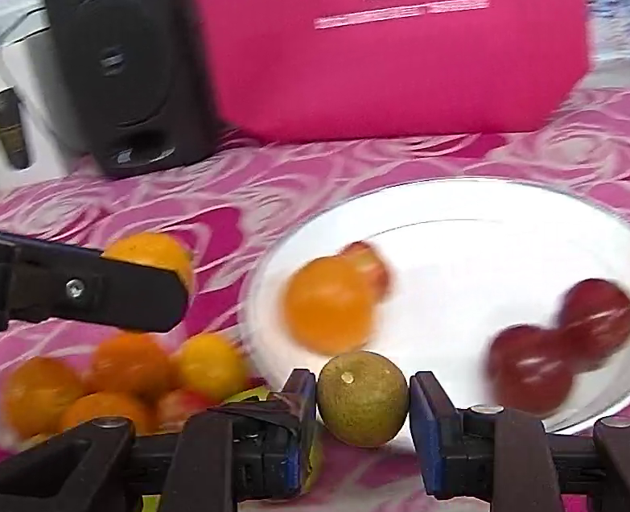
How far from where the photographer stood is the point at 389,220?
346 millimetres

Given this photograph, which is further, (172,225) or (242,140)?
(242,140)

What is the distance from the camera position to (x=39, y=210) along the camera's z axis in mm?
487

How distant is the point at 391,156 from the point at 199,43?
196 millimetres

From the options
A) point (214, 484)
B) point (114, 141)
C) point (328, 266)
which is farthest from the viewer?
point (114, 141)

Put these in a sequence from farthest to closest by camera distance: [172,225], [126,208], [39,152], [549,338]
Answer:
[39,152], [126,208], [172,225], [549,338]

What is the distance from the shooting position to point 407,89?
1.439 ft

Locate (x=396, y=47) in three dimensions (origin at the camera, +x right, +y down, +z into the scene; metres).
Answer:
(0.059, -0.155, 0.426)

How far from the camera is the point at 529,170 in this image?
1.252ft

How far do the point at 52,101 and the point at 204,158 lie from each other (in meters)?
0.180

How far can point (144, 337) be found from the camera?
0.266 meters

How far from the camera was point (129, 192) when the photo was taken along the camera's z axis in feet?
1.581

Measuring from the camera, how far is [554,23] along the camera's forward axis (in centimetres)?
38.9

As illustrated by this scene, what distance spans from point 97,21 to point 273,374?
35.6cm

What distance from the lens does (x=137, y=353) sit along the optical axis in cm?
25.6

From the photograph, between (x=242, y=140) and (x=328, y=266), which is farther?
(x=242, y=140)

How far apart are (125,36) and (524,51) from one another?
312mm

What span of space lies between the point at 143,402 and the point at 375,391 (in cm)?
14.9

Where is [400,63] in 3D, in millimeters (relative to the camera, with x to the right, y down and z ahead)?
(63, -144, 431)

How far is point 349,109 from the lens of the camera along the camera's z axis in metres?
0.455

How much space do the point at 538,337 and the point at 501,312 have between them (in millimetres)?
63

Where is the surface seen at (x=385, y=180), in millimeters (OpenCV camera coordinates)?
(47, -51, 403)

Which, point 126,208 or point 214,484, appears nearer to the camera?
point 214,484
